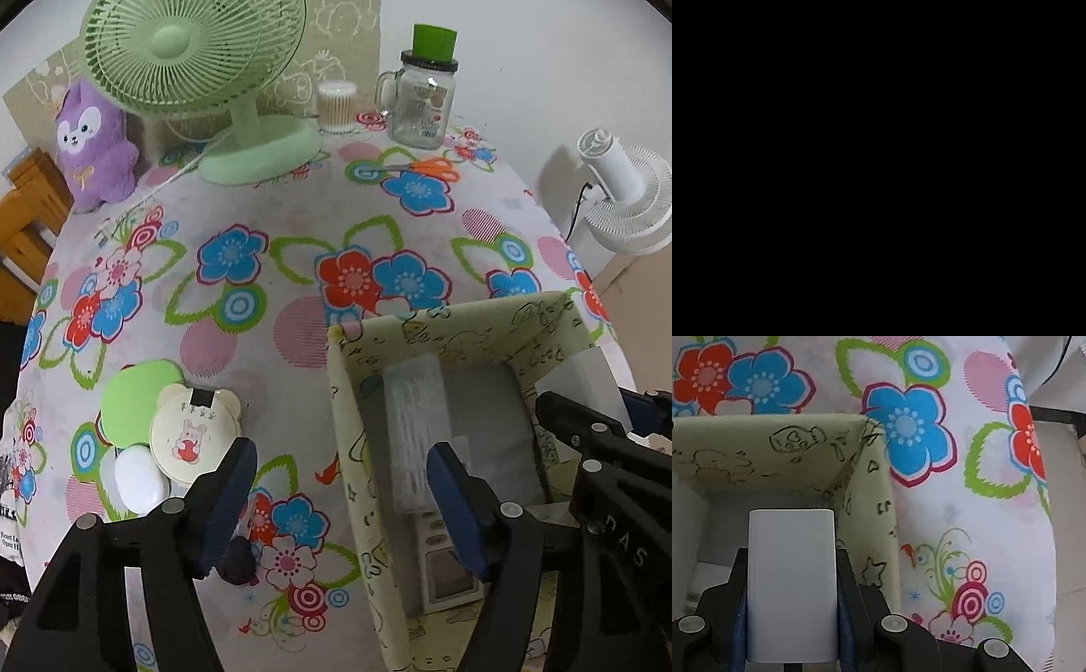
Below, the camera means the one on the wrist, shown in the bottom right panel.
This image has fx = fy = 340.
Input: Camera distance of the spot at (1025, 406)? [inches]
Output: about 11.2 in
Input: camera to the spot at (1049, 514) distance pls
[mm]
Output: about 262 mm
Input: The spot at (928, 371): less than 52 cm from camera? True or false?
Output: true
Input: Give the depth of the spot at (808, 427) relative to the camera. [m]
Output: about 0.133 m
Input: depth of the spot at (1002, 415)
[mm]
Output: about 274 mm
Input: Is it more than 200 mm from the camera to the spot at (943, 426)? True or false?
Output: true
